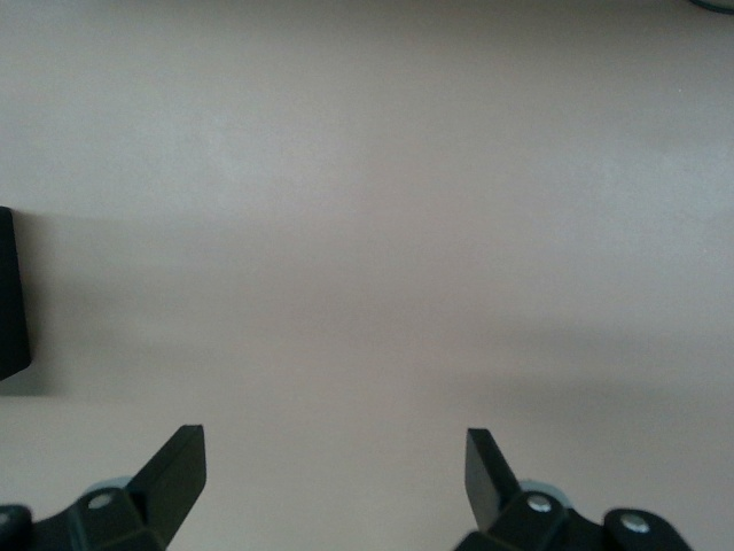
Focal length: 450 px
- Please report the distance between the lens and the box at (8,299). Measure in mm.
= 574
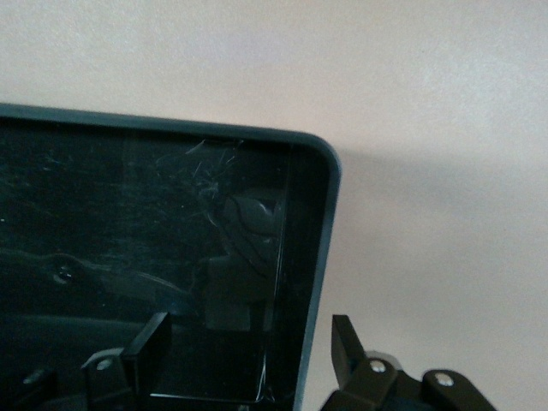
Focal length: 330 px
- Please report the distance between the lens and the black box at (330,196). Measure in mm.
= 118
